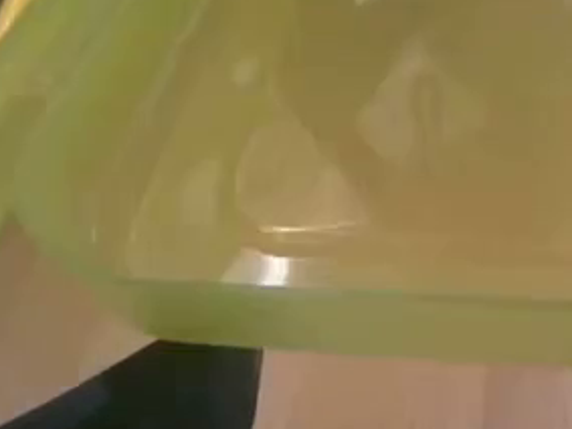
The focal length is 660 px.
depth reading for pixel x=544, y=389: 0.163 meters.
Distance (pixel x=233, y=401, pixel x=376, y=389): 0.065 meters.
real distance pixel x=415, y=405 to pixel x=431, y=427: 0.006 meters.
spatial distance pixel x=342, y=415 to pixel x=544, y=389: 0.056 meters.
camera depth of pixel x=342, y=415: 0.148 meters.
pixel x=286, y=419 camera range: 0.145 meters.
